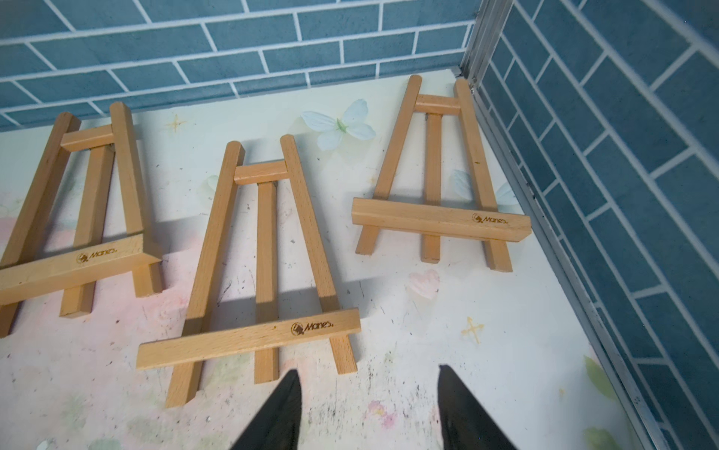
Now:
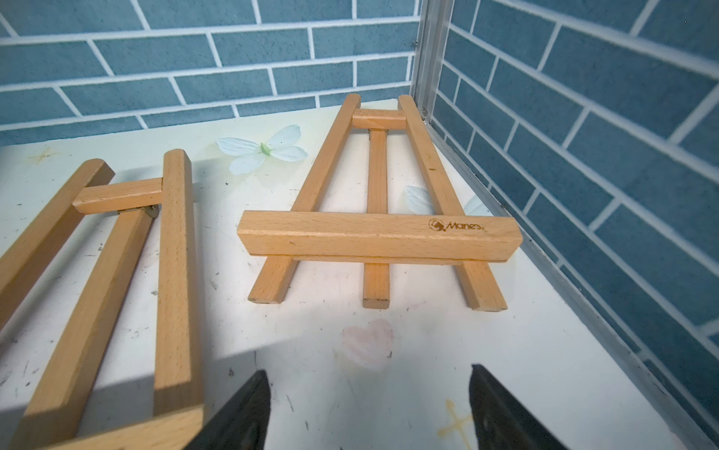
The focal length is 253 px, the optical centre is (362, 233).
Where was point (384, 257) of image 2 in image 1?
[438, 233]
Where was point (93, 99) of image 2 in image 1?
[199, 70]
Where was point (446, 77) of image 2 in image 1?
[501, 51]
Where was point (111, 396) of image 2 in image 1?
[288, 297]
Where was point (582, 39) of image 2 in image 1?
[619, 74]
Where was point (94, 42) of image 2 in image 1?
[206, 24]
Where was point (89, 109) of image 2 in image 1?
[196, 78]
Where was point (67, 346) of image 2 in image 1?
[263, 270]
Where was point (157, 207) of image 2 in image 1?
[280, 181]
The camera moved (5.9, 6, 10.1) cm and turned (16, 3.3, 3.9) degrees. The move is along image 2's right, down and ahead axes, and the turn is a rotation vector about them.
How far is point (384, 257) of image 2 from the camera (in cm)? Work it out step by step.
In image 1: (438, 233)
Lens distortion: small
With the camera's turn undone = (438, 233) rotated by (-16, -3.3, -3.9) degrees = (427, 300)
Disparity in x = 427 - 384 = 43 px
Pixels from centre = 427 - 362 = 65 px
Depth = (focal length * move right - pixels from centre * move ahead) / disparity = (253 * 5.9 - 65 * 10.1) / 43 = (1492.7 - 656.5) / 43 = 836.2 / 43 = 19.4 cm
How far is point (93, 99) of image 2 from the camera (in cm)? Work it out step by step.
In image 1: (199, 70)
Lens distortion: small, but non-square pixels can throw off triangulation
Estimated depth ~ 33.5 cm
